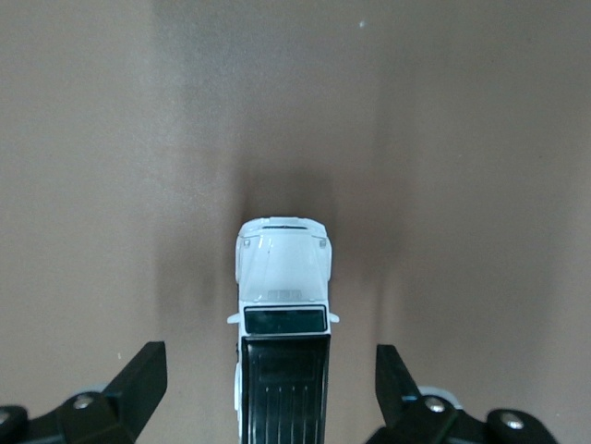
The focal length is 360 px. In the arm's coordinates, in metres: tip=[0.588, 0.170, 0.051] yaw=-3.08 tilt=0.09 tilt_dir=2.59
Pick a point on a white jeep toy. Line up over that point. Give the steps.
White jeep toy: pixel (283, 318)
Where the gripper would land: (273, 346)
Offset right in the image ≈ 0.005 m
Offset up in the image ≈ 0.011 m
Image right, in the arm's axes = (cos(yaw), sin(yaw)) = (cos(-3.08), sin(-3.08)) = (-0.998, -0.062)
Image up, in the arm's axes = (-sin(yaw), cos(yaw)) = (0.062, -0.998)
Move = offset right × image right + offset up × image up = 0.005 × (-0.998, -0.062) + 0.011 × (0.062, -0.998) = (-0.004, -0.011) m
New position = tip + move = (0.588, 0.170) + (-0.004, -0.011) = (0.584, 0.159) m
Distance to move = √((-0.004)² + (-0.011)²) = 0.012 m
Lined up to begin with (within 0.02 m)? 0.012 < 0.02, so yes
